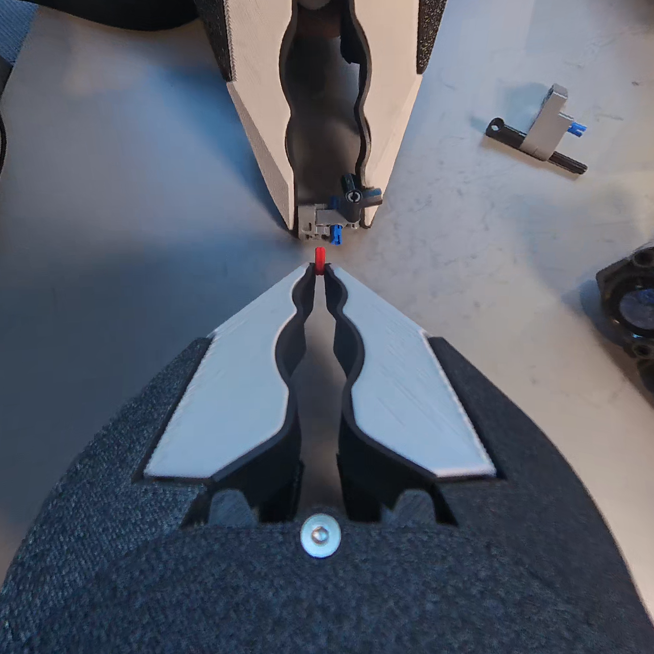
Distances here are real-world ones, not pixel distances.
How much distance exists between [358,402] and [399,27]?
0.140 m

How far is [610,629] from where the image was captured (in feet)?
0.162

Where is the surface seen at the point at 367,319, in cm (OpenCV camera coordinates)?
(1.1, -0.3, 10.2)

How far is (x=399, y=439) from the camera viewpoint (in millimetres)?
71

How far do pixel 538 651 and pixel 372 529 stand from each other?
0.072ft

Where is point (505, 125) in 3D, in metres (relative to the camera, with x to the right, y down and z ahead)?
(0.094, -0.107, 0.182)

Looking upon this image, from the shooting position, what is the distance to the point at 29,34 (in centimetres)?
20.4

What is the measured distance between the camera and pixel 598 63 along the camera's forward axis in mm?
206

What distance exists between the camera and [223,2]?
121 millimetres

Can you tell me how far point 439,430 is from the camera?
0.073 meters

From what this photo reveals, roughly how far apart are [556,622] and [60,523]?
0.071 meters

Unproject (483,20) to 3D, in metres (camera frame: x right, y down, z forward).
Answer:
(0.099, -0.195, 0.214)

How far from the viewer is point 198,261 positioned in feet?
0.552

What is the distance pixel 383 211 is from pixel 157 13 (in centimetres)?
18.4

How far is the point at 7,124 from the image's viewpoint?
0.614ft

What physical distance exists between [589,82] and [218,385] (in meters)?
0.266

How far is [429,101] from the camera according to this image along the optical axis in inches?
7.74

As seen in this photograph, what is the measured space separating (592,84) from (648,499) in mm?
219
